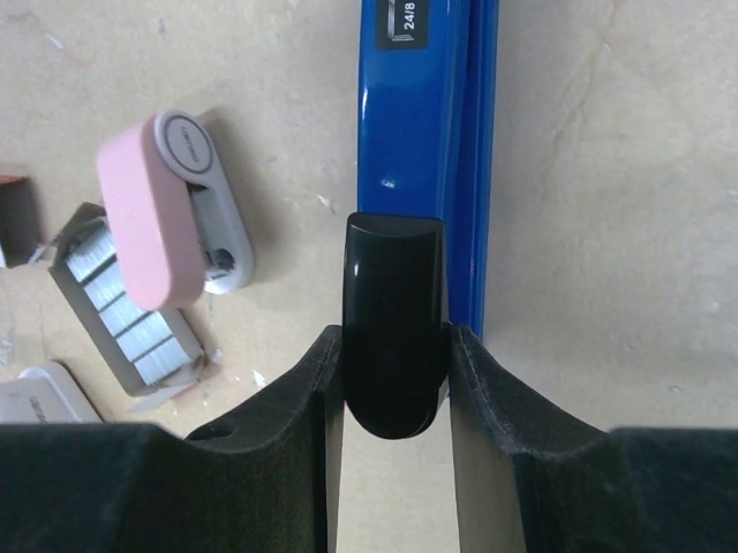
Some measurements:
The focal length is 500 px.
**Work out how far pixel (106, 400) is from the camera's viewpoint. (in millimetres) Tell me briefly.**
230 millimeters from the camera.

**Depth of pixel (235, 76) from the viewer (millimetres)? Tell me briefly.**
163 millimeters, roughly.

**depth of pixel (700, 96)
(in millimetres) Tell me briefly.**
118 millimeters from the camera.

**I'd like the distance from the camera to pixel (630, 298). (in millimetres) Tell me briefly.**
137 millimeters.

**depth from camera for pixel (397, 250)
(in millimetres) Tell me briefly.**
About 117 millimeters from the camera.

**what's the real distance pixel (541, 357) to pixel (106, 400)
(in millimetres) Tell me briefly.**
About 190 millimeters, straight-line.

